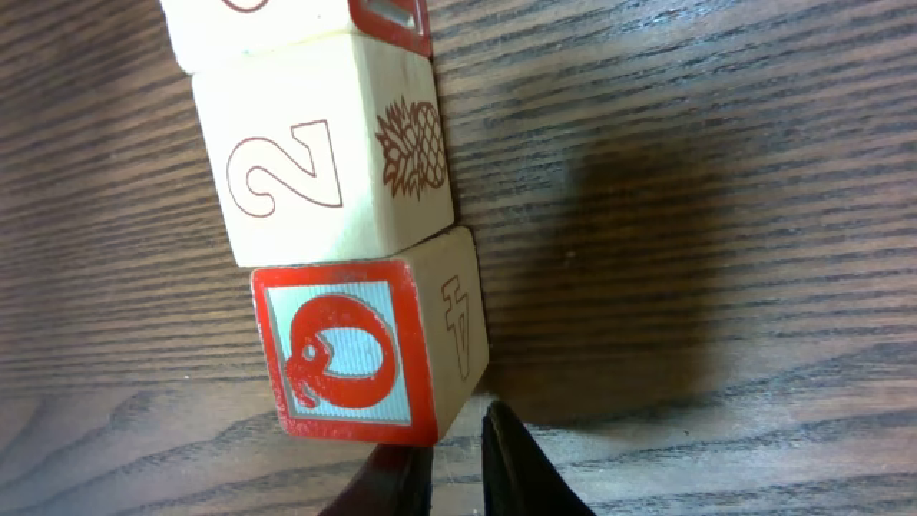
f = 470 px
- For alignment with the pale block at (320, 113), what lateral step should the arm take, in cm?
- Left 1.8 centimeters
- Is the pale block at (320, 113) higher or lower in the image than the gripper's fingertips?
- Higher
